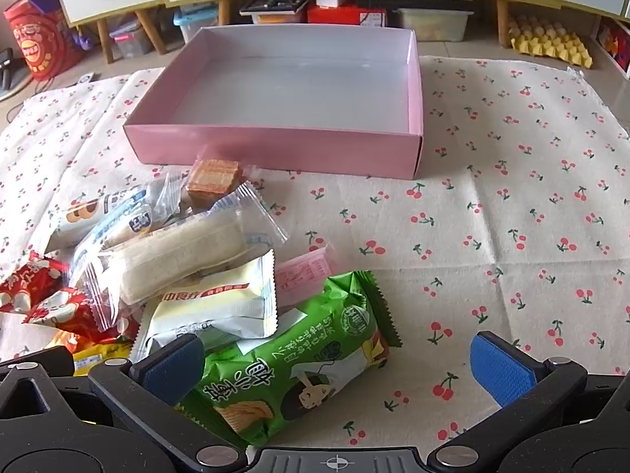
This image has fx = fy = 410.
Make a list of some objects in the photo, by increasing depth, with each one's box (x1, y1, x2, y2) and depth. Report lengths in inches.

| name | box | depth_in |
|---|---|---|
| green snack package | [177, 271, 401, 446] | 7.0 |
| red candy wrapper | [24, 287, 140, 343] | 7.8 |
| pink snack packet | [274, 245, 346, 311] | 9.5 |
| brown wrapped snack | [184, 159, 244, 209] | 11.6 |
| pink cardboard box | [124, 24, 423, 179] | 15.4 |
| yellow egg tray | [508, 15, 593, 69] | 42.9 |

